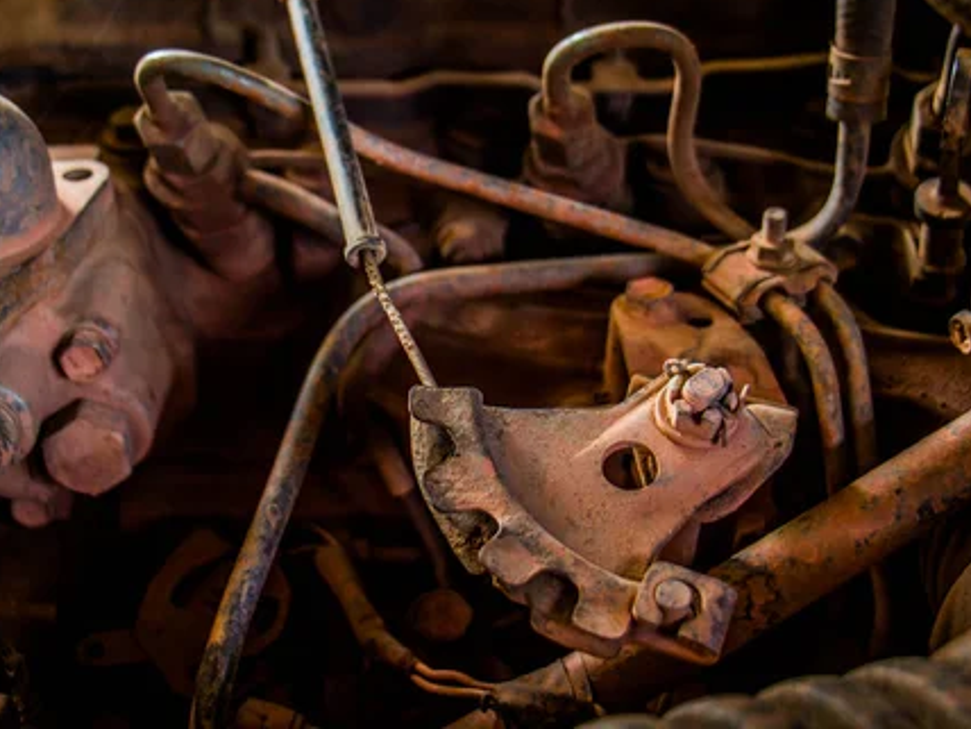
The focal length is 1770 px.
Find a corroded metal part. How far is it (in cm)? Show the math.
Location: (593, 505)
Opposite edges: (420, 473), (733, 509)
Apparent span = sqrt((733 - 420)^2 + (509 - 473)^2) = 315 px
Actual span ≈ 8.4 cm
Depth = focal length * actual span / apparent span = 1770 * 8.4 / 315 = 47.2 cm
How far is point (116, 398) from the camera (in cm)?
56.5
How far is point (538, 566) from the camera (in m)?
0.45
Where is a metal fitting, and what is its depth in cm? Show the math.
Location: (91, 448)
Opposite edges: (64, 484), (119, 409)
Apparent span = sqrt((119 - 64)^2 + (484 - 409)^2) = 93 px
Actual span ≈ 2.9 cm
Depth = focal length * actual span / apparent span = 1770 * 2.9 / 93 = 55.2 cm
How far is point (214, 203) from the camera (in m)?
0.61
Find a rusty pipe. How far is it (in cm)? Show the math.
Location: (416, 160)
Opposite edges: (144, 60), (702, 260)
Apparent span = sqrt((702 - 144)^2 + (260 - 60)^2) = 593 px
Actual span ≈ 20.0 cm
Depth = focal length * actual span / apparent span = 1770 * 20.0 / 593 = 59.7 cm
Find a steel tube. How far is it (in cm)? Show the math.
Location: (674, 116)
Opposite edges: (588, 30), (754, 228)
Apparent span = sqrt((754 - 588)^2 + (228 - 30)^2) = 258 px
Actual span ≈ 8.5 cm
Depth = focal length * actual span / apparent span = 1770 * 8.5 / 258 = 58.3 cm
